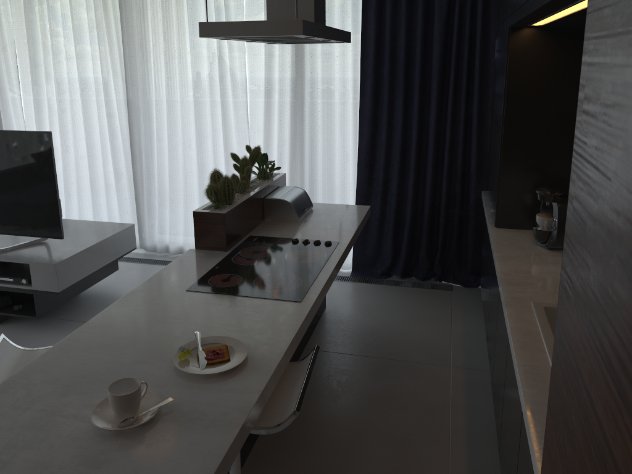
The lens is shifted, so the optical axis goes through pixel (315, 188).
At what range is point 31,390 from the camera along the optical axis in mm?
1610

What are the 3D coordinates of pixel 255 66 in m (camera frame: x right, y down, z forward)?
(-0.48, -0.97, 4.34)

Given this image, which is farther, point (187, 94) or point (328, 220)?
point (187, 94)

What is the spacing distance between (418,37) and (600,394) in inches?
147

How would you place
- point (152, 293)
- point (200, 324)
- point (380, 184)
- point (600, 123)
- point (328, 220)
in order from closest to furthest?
point (600, 123)
point (200, 324)
point (152, 293)
point (328, 220)
point (380, 184)

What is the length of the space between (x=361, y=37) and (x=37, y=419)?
3.27 m

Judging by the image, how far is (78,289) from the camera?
3835 millimetres

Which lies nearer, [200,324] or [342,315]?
[200,324]

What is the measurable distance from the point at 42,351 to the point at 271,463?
3.50ft

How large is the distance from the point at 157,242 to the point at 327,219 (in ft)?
7.30

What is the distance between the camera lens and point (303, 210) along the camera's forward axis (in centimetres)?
337

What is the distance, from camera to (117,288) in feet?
13.9

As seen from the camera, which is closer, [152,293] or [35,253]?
[152,293]

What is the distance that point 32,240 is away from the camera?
3712mm

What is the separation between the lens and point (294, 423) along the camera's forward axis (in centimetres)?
263

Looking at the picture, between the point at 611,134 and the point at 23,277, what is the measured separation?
12.2ft

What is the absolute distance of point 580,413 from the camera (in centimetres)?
48

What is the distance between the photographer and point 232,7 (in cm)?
430

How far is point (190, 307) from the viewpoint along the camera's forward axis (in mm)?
2144

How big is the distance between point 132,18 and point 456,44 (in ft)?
8.62

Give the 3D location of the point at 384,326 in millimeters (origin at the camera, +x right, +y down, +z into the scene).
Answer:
(452, 906, 3585)

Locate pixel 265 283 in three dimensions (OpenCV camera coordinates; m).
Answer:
(-0.22, 0.41, 2.36)

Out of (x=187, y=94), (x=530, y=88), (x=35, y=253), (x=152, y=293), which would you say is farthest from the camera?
(x=187, y=94)
